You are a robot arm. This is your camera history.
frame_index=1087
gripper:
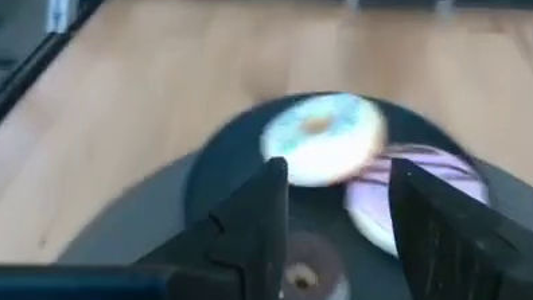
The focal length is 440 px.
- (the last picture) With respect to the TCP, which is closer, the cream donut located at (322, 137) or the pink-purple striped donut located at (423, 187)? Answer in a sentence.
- The pink-purple striped donut is the closer one.
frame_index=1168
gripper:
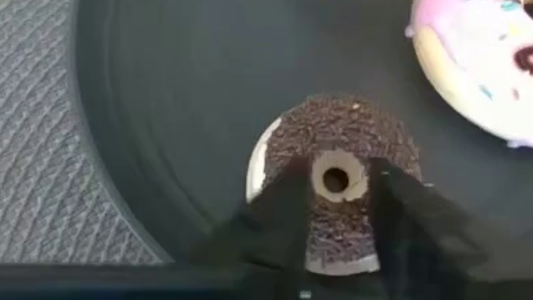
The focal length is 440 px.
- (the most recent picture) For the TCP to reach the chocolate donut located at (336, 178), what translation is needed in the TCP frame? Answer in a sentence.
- Go 0.0 cm left, 0.3 cm up and 0.1 cm forward.
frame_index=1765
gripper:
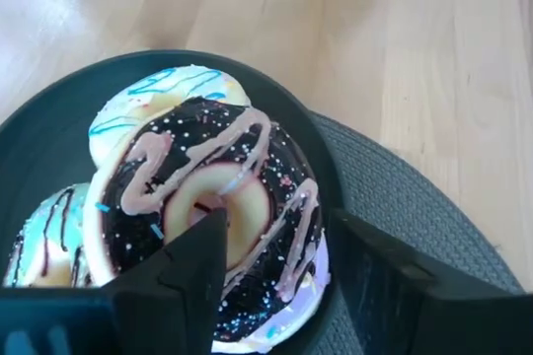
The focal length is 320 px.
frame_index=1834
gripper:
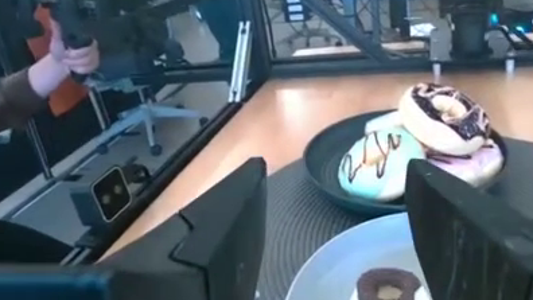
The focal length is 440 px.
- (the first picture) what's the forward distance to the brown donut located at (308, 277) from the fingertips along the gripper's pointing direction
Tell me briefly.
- Looks like 9.4 cm.
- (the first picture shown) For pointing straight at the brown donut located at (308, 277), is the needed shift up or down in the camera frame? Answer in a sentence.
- It has to go down to point at the brown donut located at (308, 277).
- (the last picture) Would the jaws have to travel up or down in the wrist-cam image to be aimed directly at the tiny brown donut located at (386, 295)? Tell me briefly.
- Down, toward the tiny brown donut located at (386, 295).
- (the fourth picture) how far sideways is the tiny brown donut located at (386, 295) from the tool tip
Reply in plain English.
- Roughly 4.6 cm right for the tiny brown donut located at (386, 295).
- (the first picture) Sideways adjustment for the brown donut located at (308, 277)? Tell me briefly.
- Close to 0.3 cm left.
